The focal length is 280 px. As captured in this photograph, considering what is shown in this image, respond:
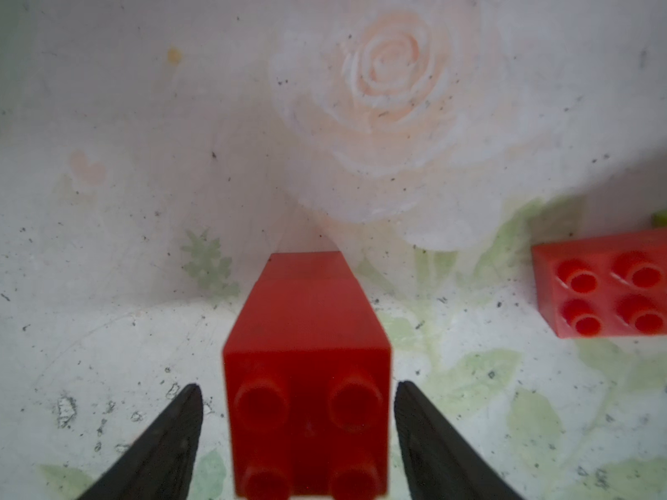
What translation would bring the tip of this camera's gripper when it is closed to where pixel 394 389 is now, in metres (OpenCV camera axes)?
(0.040, 0.016, 0.047)

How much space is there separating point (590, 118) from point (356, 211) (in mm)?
101

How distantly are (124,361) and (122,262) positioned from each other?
0.047 meters

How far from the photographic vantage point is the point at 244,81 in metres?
0.111

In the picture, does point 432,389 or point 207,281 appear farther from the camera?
point 432,389

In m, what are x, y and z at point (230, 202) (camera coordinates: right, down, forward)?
(-0.046, -0.020, 0.120)

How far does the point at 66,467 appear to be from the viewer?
0.137m

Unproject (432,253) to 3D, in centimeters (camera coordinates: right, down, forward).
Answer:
(4.3, 0.1, 13.2)

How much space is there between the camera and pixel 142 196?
11.5cm

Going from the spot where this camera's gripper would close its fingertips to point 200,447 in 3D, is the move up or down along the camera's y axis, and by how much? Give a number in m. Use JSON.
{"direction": "down", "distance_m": 0.048}

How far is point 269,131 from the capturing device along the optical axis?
11.5 cm

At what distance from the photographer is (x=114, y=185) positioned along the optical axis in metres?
0.113

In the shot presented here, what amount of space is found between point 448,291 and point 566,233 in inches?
2.19

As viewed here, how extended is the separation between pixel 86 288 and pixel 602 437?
0.261 metres

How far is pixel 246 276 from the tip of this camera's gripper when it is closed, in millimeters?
56

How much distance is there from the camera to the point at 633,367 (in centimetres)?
15.2

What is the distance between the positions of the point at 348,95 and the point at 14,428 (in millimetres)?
227

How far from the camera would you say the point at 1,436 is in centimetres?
13.1

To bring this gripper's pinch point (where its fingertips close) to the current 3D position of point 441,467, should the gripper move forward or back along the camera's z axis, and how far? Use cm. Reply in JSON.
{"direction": "back", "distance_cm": 2.2}

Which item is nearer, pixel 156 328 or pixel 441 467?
pixel 441 467

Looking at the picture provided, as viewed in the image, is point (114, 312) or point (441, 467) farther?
point (114, 312)

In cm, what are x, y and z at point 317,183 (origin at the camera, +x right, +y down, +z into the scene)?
(-0.8, -2.7, 12.2)

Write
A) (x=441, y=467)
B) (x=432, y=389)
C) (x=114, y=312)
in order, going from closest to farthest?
(x=441, y=467) < (x=114, y=312) < (x=432, y=389)

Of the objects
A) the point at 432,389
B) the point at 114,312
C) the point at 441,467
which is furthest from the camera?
the point at 432,389

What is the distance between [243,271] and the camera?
12.6 centimetres

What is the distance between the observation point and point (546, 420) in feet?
0.507
